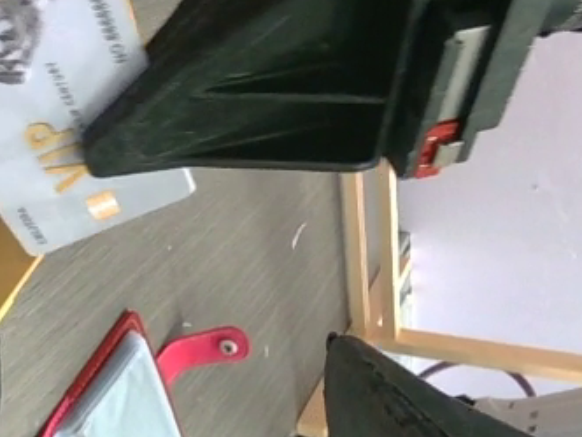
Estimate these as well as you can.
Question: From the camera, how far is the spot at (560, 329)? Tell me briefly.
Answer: About 35.0 inches from the camera.

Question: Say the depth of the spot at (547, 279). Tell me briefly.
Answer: The spot at (547, 279) sits about 34.2 inches away.

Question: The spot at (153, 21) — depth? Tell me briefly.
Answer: The spot at (153, 21) sits about 14.2 inches away.

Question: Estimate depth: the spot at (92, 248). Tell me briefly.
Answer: It's about 12.9 inches away.

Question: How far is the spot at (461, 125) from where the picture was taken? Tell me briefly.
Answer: Around 7.8 inches.

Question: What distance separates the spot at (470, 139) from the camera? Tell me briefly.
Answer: Roughly 8.0 inches.

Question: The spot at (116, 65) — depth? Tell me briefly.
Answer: Roughly 7.3 inches from the viewpoint.

